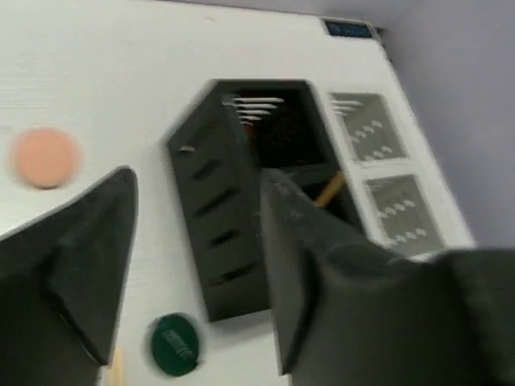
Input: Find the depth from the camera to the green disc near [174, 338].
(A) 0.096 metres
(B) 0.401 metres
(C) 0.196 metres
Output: B
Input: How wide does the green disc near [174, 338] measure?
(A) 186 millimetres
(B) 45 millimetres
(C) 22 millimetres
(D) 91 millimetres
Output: B
